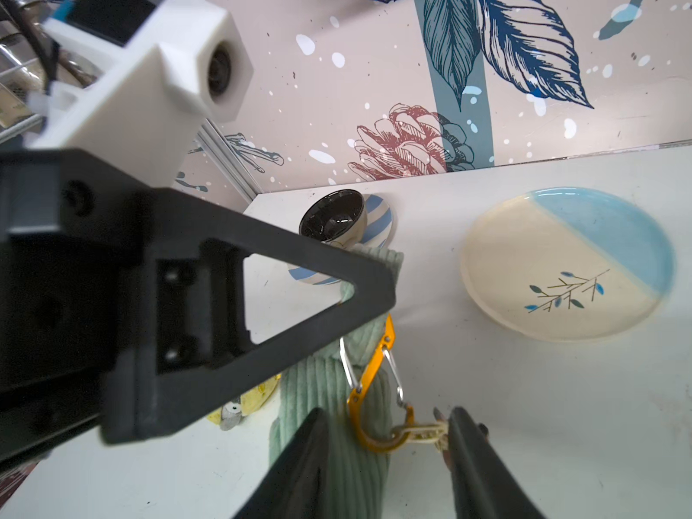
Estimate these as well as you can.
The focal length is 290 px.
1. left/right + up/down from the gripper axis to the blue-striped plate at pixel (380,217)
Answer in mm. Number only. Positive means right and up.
[-13, -81]
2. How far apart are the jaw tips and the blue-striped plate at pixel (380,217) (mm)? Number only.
424
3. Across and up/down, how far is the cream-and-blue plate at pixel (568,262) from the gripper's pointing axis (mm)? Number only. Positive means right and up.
[200, -62]
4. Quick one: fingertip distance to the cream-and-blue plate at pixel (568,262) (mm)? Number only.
308
